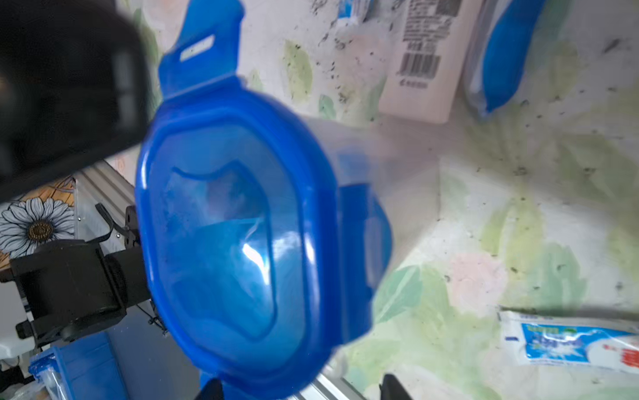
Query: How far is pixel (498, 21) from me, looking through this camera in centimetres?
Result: around 14.9 centimeters
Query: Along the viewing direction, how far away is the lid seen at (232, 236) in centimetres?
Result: around 7.6 centimeters
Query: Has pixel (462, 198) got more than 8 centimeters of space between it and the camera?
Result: yes
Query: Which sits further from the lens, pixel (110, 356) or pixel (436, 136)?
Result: pixel (110, 356)
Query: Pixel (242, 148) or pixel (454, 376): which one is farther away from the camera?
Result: pixel (454, 376)
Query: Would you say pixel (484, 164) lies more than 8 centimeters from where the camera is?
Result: yes
